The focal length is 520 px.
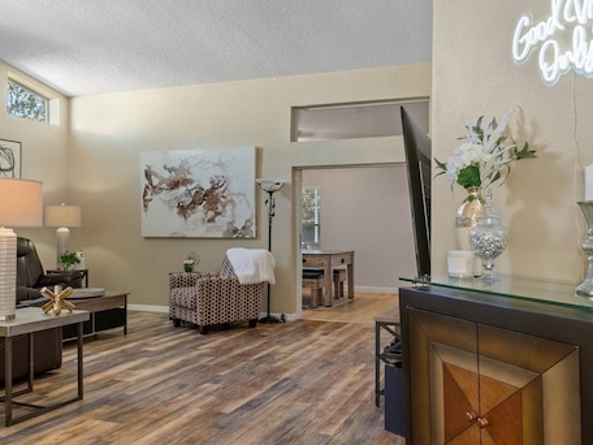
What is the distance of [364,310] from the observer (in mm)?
7318

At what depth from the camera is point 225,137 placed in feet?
22.5

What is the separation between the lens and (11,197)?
2988 millimetres

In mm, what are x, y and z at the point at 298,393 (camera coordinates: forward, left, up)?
(3486, -14, -1156)

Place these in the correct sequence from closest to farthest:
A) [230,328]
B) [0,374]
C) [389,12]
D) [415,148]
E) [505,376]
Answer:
[505,376] → [415,148] → [0,374] → [389,12] → [230,328]

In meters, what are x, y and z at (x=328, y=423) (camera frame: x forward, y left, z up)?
(2.91, -0.18, -1.14)

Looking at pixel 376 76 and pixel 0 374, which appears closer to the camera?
pixel 0 374

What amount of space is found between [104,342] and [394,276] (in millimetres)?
5598

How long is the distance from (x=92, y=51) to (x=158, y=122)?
1429 mm

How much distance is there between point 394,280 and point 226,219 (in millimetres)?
3931

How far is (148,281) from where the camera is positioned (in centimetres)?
723

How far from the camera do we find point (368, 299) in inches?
332

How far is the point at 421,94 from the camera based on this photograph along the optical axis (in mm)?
5996

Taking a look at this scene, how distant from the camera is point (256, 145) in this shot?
6.71 metres

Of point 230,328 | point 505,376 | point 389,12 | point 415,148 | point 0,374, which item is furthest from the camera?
point 230,328

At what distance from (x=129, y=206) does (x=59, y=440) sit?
16.4 feet

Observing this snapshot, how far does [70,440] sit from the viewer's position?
2689mm

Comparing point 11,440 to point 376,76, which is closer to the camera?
point 11,440

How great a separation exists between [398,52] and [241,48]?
1.72 metres

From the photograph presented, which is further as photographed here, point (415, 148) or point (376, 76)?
point (376, 76)

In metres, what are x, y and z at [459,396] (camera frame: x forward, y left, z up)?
(1.62, -0.52, -0.55)

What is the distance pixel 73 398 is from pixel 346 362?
2.11 m

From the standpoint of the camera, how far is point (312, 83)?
647 centimetres
